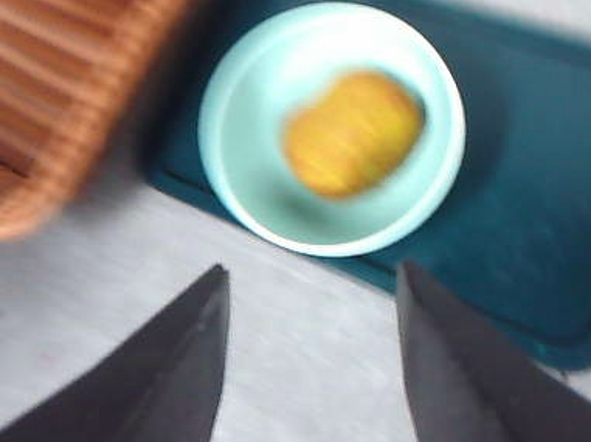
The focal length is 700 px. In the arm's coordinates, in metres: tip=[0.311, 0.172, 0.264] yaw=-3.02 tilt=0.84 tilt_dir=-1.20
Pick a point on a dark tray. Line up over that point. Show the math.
Dark tray: pixel (540, 233)
Going straight down, the gripper lands at: (440, 386)
Gap right in the picture ≈ 0.054 m
Gap up in the picture ≈ 0.069 m
Picture right, in the arm's axes = (cos(yaw), sin(yaw)) = (cos(-3.02), sin(-3.02)) = (-0.993, -0.121)
Picture up, in the arm's axes = (-sin(yaw), cos(yaw)) = (0.121, -0.993)
Move = gap right * picture right + gap up * picture up = 0.054 * (-0.993, -0.121) + 0.069 * (0.121, -0.993) = (-0.045, -0.075) m
Goal = tip + move = (0.311, 0.172) + (-0.045, -0.075) = (0.266, 0.097) m
Distance to move = sqrt((-0.045)^2 + (-0.075)^2) = 0.087 m
Lined up to begin with (within 0.02 m)? 0.087 >= 0.02, so no
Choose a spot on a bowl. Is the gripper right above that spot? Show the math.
Bowl: pixel (278, 67)
Going straight down, the gripper lands at: (440, 386)
Gap right in the picture ≈ -0.067 m
Gap up in the picture ≈ 0.150 m
Picture right, in the arm's axes = (cos(yaw), sin(yaw)) = (cos(-3.02), sin(-3.02)) = (-0.993, -0.121)
Picture up, in the arm's axes = (-sin(yaw), cos(yaw)) = (0.121, -0.993)
Move = gap right * picture right + gap up * picture up = -0.067 * (-0.993, -0.121) + 0.150 * (0.121, -0.993) = (0.085, -0.141) m
Goal = tip + move = (0.311, 0.172) + (0.085, -0.141) = (0.396, 0.031) m
Distance to move = sqrt(0.085^2 + (-0.141)^2) = 0.165 m
Lined up (within 0.02 m)? 0.165 >= 0.02, so no
